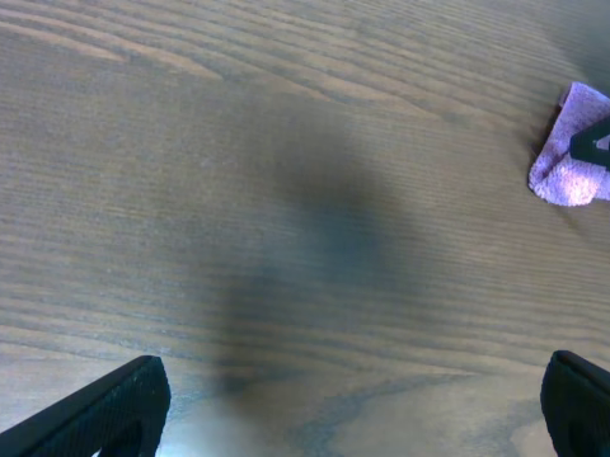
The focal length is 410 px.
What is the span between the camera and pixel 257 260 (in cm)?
24.3

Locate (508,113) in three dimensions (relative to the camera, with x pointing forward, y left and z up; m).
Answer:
(0.314, -0.163, 0.092)

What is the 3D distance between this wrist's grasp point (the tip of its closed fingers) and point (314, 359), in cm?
14.0

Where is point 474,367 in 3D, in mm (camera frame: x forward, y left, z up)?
(242, -103, -85)

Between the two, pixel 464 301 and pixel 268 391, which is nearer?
pixel 268 391

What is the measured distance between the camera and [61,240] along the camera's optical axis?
0.230 metres

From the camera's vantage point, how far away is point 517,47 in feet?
1.122

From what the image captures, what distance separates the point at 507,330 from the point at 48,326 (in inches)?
10.21

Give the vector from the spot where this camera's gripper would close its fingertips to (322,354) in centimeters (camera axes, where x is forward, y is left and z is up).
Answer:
(13.6, -0.1, -3.7)

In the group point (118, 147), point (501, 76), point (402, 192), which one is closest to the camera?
point (118, 147)

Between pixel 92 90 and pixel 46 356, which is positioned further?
pixel 92 90

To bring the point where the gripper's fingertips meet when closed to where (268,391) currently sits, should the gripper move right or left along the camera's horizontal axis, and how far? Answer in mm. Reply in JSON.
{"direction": "left", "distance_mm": 28}

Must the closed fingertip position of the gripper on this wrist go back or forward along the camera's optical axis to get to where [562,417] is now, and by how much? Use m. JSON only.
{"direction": "back", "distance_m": 0.018}

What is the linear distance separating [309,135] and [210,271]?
0.360 feet

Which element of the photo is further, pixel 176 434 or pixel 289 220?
pixel 289 220

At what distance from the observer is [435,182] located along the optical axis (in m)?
0.281

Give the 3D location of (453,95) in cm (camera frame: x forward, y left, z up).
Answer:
(31.0, -11.5, 10.3)

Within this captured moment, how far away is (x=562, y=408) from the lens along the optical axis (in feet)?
0.252

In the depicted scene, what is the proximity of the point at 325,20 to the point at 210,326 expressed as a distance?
0.237 meters

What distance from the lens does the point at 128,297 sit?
0.741ft

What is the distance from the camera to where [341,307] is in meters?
0.241

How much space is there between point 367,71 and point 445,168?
3.63 inches

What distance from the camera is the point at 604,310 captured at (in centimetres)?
27.0

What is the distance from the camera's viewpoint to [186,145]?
260 mm

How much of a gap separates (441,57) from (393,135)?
91 mm

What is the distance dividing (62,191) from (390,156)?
19.8cm

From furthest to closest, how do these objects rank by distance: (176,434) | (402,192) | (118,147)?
(402,192) > (118,147) > (176,434)
